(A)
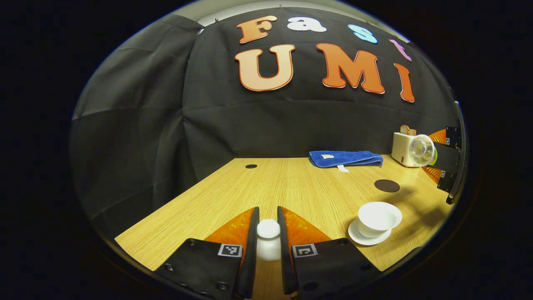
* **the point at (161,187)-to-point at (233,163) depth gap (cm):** 22.1
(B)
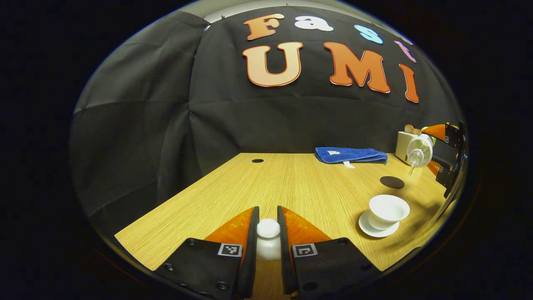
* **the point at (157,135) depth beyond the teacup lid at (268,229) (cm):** 35.0
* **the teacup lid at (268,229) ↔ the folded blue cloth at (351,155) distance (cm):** 61.2
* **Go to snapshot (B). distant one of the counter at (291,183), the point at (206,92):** point at (206,92)
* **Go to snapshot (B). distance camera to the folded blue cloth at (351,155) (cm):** 55.2
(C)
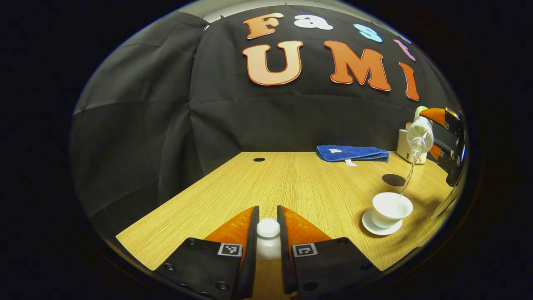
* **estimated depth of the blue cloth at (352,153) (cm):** 54.9
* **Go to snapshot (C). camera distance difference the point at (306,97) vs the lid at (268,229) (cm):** 50.4
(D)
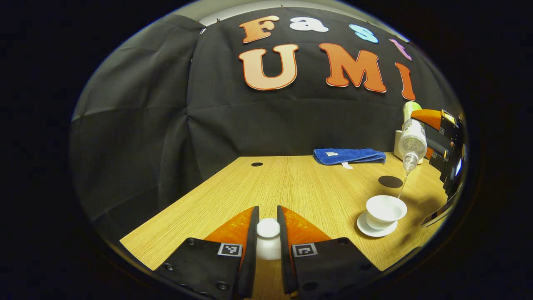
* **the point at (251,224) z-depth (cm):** 10.0
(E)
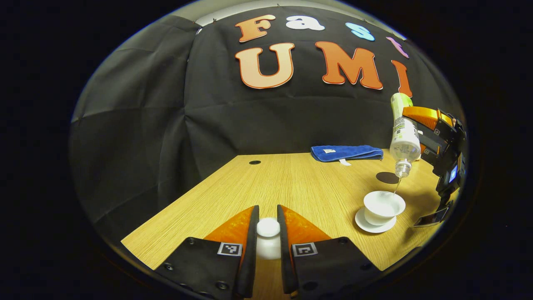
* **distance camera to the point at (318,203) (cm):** 28.6
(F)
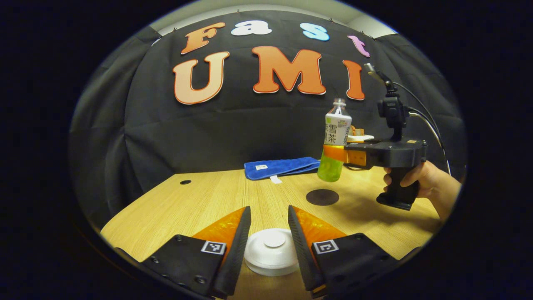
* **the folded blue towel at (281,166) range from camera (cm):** 60.5
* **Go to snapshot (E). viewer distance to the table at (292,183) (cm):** 41.5
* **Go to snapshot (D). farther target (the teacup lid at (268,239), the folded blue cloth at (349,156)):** folded blue cloth
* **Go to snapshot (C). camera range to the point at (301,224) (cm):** 9.9
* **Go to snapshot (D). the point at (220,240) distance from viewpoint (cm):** 7.2
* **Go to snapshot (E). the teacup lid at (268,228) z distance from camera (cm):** 10.1
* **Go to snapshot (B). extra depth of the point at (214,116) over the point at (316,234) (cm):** 61.0
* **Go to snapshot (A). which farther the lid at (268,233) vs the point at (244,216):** point at (244,216)
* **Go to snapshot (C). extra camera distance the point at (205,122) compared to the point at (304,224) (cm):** 59.5
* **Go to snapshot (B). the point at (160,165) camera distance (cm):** 47.1
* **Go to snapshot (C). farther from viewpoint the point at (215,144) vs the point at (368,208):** point at (215,144)
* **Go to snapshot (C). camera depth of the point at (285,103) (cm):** 64.7
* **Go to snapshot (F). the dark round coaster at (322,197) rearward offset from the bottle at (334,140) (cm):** 7.9
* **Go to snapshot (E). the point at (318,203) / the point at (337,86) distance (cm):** 62.8
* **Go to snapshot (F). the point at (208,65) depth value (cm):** 51.0
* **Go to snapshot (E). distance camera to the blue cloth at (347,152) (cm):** 57.4
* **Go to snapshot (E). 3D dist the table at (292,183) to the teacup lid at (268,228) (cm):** 32.7
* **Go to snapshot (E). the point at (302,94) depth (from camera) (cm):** 60.9
